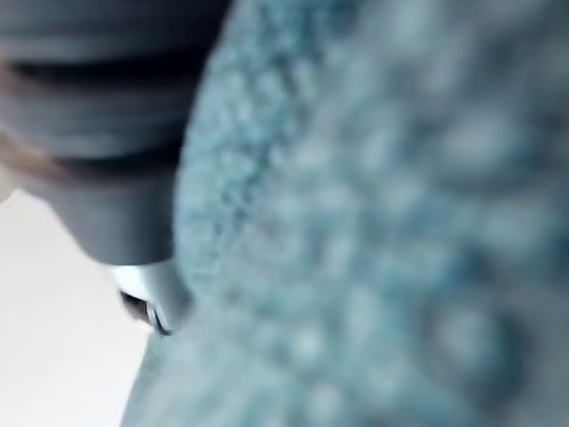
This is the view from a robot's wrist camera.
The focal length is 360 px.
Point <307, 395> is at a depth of 0.08 m.
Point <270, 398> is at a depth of 0.08 m.
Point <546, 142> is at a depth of 0.06 m.
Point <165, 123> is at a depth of 0.07 m.
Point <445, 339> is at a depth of 0.07 m.
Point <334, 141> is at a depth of 0.08 m.
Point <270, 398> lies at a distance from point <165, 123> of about 0.07 m.
